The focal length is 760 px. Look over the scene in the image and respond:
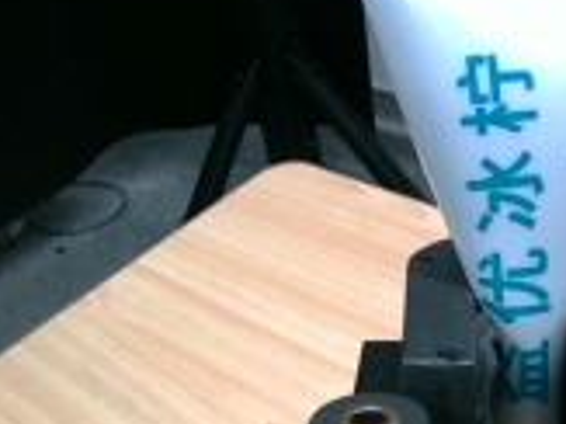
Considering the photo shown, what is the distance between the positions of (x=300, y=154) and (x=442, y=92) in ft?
4.950

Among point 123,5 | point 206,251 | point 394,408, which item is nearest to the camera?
point 394,408

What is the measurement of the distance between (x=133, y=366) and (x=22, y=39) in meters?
1.155

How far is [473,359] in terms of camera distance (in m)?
0.073

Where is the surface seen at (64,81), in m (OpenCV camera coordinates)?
(-0.390, -0.238, 1.533)

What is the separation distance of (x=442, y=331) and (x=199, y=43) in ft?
5.479

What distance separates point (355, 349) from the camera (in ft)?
1.280

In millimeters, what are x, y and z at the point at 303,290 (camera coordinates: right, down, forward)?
(13, 45, 436)

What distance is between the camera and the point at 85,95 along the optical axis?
157.5 cm

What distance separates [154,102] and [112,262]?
346 millimetres

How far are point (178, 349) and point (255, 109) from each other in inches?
45.78

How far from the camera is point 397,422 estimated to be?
0.225 ft

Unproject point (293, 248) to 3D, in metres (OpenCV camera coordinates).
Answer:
(0.008, 0.023, 0.471)

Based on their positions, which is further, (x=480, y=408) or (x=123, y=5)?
(x=123, y=5)

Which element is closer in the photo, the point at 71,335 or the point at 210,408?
the point at 210,408

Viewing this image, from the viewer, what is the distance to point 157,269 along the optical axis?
480 millimetres

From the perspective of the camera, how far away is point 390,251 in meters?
0.450

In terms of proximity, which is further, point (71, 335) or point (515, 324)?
point (71, 335)

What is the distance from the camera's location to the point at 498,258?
8.4cm

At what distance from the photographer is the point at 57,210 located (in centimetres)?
178.7

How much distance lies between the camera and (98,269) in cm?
158.5

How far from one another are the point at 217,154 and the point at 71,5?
0.358 meters

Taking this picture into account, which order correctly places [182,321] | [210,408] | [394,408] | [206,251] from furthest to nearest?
[206,251] > [182,321] > [210,408] > [394,408]
